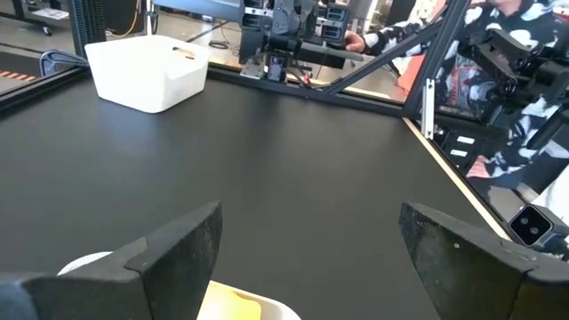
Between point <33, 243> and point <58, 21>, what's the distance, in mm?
3900 millimetres
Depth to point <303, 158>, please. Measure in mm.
459 millimetres
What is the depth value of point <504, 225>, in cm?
41 centimetres
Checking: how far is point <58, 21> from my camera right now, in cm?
304 centimetres
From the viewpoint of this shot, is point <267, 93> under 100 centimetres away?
yes
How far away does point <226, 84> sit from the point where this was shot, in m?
0.66 metres
